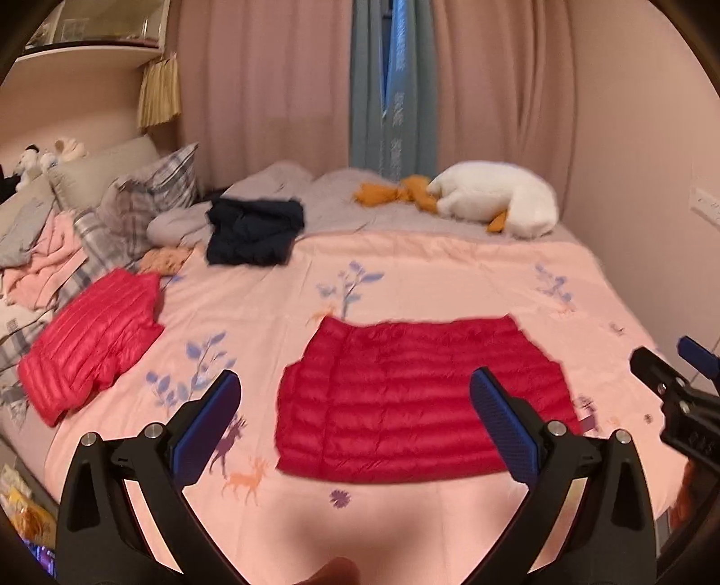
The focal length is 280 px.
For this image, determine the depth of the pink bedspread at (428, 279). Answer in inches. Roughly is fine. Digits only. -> 27
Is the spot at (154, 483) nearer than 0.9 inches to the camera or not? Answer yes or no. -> no
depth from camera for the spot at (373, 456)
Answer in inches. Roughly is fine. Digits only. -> 11
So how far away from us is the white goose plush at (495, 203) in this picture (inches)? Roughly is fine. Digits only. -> 31
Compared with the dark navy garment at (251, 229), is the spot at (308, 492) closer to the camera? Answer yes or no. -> yes
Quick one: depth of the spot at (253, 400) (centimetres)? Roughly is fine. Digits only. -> 40
